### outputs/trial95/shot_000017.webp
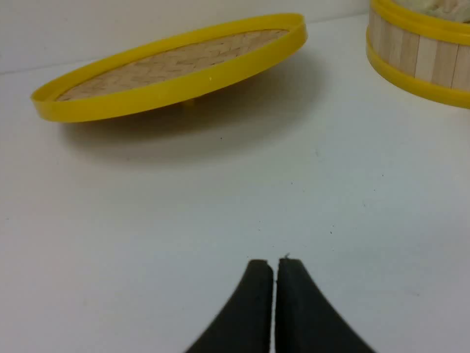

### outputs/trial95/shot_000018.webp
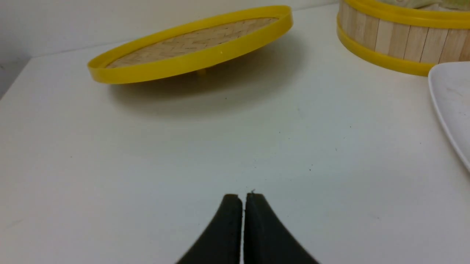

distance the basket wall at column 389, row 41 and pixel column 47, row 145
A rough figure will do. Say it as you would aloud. Forty centimetres
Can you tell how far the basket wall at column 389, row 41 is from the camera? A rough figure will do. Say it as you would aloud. Thirty-eight centimetres
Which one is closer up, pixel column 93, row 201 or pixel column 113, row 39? Pixel column 93, row 201
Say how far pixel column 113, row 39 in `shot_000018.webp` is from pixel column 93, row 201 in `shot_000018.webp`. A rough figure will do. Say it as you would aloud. Thirty-three centimetres
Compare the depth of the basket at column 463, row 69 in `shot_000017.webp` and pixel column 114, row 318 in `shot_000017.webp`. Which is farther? The basket at column 463, row 69 in `shot_000017.webp`
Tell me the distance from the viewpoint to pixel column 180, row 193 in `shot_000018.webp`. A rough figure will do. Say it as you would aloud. Thirty centimetres
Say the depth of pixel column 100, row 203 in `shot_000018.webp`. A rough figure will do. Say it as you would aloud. Thirty centimetres
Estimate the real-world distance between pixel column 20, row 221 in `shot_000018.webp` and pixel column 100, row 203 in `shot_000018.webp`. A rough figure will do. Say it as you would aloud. Seven centimetres
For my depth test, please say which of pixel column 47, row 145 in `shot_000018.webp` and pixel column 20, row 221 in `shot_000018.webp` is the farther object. Pixel column 47, row 145 in `shot_000018.webp`
